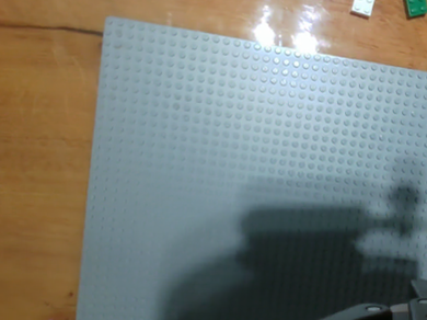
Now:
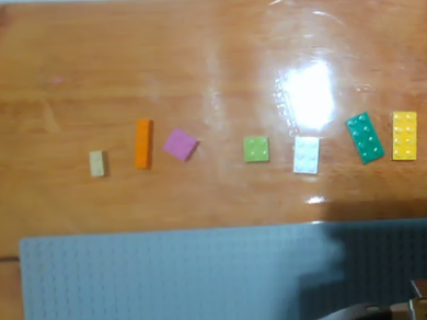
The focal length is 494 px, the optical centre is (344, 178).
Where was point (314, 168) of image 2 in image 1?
[369, 10]
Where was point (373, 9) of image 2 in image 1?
out of view
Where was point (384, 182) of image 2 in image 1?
[421, 38]
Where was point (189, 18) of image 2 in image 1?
out of view
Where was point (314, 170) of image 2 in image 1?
[369, 12]
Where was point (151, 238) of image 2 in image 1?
[221, 41]
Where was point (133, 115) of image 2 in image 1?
out of view
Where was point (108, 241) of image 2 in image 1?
[184, 36]
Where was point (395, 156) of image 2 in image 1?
out of view
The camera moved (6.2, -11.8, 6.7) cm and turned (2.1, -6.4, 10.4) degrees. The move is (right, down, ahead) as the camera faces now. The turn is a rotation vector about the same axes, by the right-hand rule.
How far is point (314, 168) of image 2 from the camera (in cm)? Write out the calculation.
Match in image 1: (369, 10)
Lens distortion: small
Without the rotation = (369, 10) rotated by (-2.1, 6.4, -10.4) degrees = (395, 22)
Shift in y = 22 - 168 = -146 px
Pixels from centre = 22 - 178 = -156 px
Depth = (focal length * move down - pixels from centre * move ahead) / shift = (494 * (-11.8) - (-156) * 6.7) / (-146) = (-5829.2 - (-1045.2)) / (-146) = -4784 / (-146) = 32.8 cm
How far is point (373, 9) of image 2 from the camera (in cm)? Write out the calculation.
Match in image 1: out of view, so can't triangulate
Depth ≈ 33.7 cm
